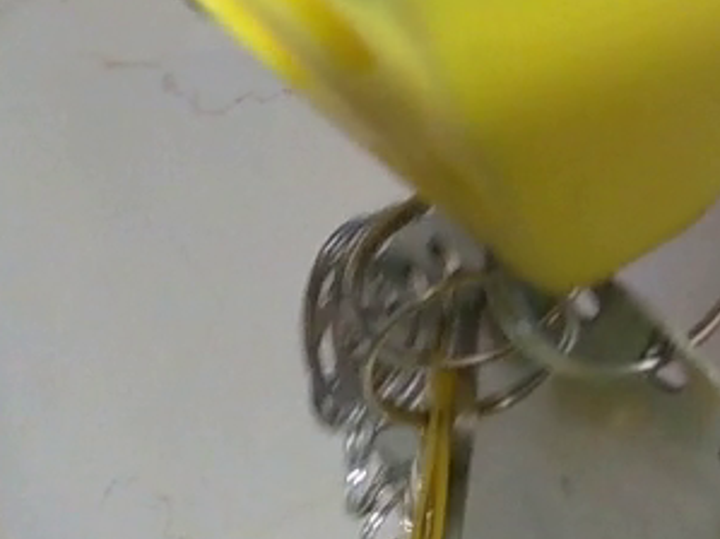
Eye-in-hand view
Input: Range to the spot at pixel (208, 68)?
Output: Estimated at 44.3 cm.
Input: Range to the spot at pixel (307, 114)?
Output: Estimated at 41.5 cm.
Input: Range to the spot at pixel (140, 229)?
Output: Estimated at 36.6 cm.
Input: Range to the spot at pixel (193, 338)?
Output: Estimated at 32.6 cm.
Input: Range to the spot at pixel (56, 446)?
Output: Estimated at 29.6 cm.
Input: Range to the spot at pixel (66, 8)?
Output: Estimated at 48.5 cm.
